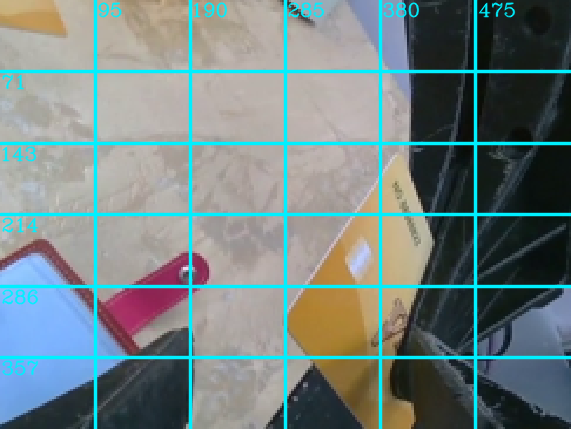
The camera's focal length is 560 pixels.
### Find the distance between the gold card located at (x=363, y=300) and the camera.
0.139 m

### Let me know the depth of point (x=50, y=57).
0.324 m

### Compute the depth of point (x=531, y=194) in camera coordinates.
0.179 m

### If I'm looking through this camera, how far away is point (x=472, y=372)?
0.108 m

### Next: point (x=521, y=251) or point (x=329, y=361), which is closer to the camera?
Point (x=329, y=361)

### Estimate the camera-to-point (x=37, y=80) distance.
0.310 m

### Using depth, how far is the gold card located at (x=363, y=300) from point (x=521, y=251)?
0.066 m

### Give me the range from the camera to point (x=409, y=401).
0.161 m

